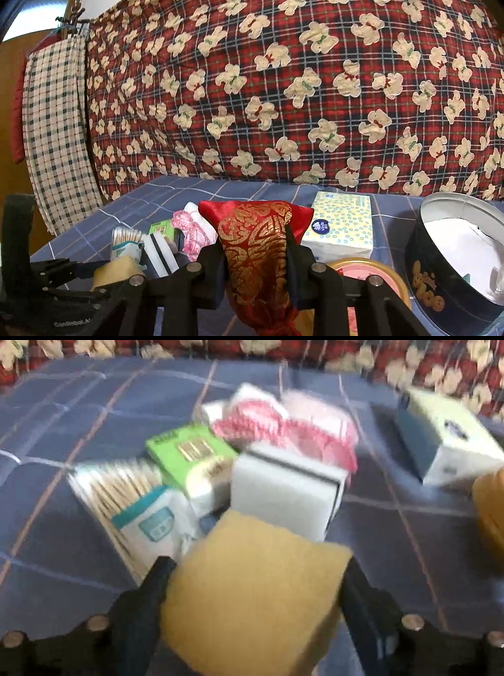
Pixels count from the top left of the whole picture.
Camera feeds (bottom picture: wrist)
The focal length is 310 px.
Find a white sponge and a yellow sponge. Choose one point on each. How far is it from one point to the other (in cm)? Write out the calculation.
White sponge: pixel (287, 492), depth ≈ 15.3 cm
Yellow sponge: pixel (254, 608), depth ≈ 9.7 cm
Offset across the image ≈ 4.1 cm
Depth offset = 15.3 - 9.7 = 5.6 cm
Straight-line distance = √(offset across the image² + depth offset²) = √(4.1² + 5.6²) = 6.9 cm
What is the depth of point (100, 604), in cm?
13.9
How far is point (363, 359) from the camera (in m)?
0.425
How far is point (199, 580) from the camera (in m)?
0.106
